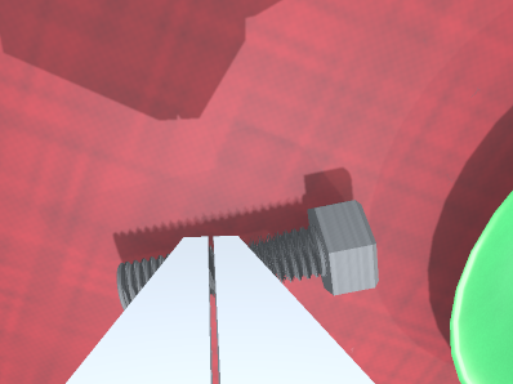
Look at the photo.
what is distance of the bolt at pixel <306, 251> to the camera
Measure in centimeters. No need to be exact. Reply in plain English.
14 cm or so.
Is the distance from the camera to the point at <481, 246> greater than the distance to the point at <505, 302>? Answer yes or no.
No
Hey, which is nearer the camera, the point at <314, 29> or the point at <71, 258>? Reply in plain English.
The point at <314, 29>.
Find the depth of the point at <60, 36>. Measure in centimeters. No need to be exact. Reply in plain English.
12 cm, roughly.
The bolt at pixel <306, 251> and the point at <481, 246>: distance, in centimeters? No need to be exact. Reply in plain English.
The distance is about 5 cm.
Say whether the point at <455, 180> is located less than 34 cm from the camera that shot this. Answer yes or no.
Yes
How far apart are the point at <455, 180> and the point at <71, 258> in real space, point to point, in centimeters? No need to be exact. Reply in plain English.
Straight line: 12 cm.
